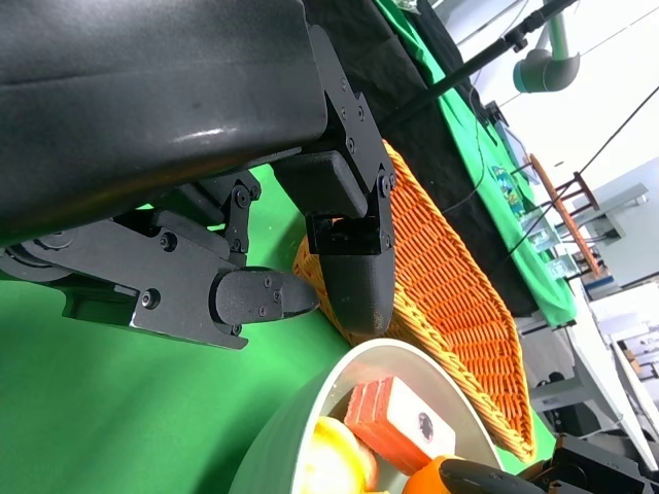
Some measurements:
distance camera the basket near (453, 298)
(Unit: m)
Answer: 0.47
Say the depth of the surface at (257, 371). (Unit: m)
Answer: 0.27
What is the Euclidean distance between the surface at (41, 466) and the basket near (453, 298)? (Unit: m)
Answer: 0.40
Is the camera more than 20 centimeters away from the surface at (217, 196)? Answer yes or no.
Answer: no
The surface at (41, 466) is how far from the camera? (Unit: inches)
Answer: 6
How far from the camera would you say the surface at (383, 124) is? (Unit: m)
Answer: 0.79
